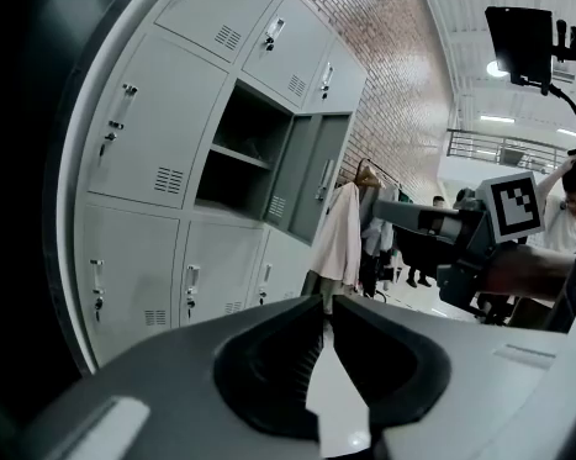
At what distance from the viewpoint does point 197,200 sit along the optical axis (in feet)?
2.247

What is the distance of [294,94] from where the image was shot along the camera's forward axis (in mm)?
575

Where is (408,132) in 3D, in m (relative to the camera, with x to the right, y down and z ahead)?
(1.658, -1.369, 2.026)

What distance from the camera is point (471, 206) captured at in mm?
135

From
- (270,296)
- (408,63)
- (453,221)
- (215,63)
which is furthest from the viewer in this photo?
(408,63)

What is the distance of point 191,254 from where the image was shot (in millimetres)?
587

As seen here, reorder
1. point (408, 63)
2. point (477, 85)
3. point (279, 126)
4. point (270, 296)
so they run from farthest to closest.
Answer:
point (477, 85), point (408, 63), point (270, 296), point (279, 126)

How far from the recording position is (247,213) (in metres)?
0.736

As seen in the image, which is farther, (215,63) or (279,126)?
(279,126)

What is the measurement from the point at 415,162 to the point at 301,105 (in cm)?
278.5

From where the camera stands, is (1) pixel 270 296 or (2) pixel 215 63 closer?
(2) pixel 215 63

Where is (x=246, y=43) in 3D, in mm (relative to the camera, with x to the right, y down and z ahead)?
(-161, -555, 415)

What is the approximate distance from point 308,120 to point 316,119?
0.120 feet

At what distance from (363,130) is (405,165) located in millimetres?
1282

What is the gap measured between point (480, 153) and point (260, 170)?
533.4 centimetres

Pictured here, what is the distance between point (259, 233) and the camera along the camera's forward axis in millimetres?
717

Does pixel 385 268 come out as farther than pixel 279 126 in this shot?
Yes

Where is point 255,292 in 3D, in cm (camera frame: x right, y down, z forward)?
(-14.2, 27.1, 80.7)

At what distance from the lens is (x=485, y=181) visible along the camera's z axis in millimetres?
112

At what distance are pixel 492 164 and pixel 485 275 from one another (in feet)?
17.142

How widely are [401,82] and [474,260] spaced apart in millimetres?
2592

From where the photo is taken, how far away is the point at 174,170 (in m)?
0.473

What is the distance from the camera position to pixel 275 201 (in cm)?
67.2
